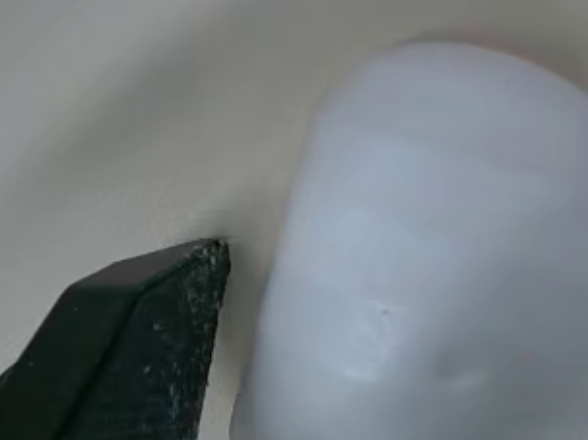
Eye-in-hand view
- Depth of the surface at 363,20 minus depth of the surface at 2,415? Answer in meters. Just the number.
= 0.029
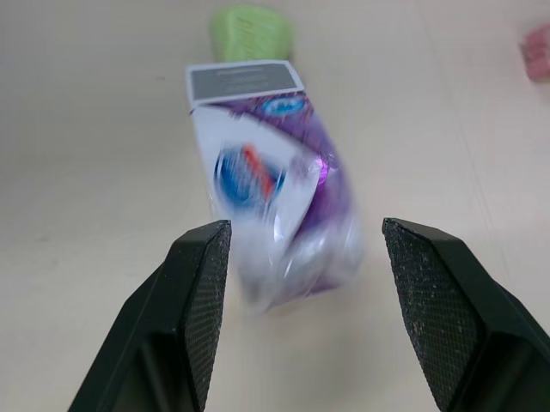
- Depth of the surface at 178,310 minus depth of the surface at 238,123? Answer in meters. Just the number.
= -0.111
